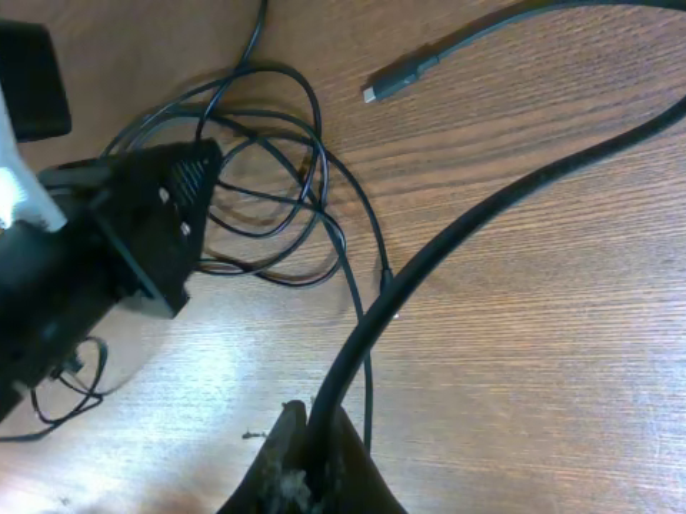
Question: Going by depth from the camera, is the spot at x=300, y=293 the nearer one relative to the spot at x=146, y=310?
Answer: No

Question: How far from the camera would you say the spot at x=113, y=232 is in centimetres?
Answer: 18.6 cm

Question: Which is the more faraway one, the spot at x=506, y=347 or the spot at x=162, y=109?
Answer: The spot at x=162, y=109

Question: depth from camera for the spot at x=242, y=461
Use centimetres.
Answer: 38.9 cm

